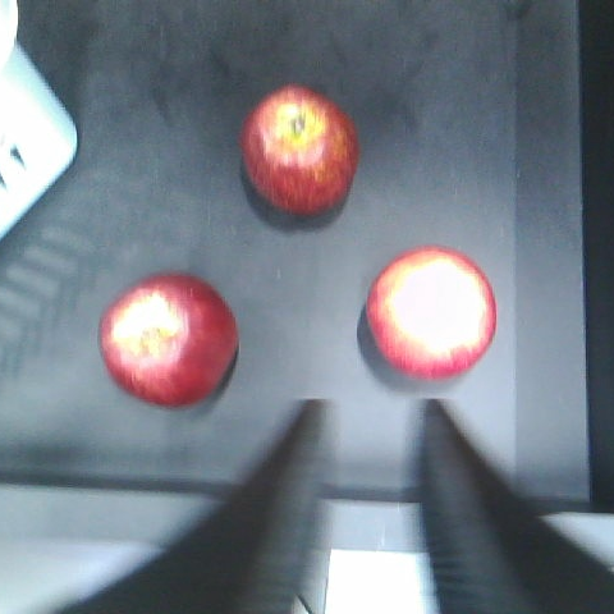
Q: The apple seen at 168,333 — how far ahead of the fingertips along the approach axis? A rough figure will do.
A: The apple seen at 168,333: 20 cm.
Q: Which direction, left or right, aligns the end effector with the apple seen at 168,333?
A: For the apple seen at 168,333, it's left.
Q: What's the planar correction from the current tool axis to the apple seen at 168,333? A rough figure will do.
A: Go 11 cm left and 7 cm down.
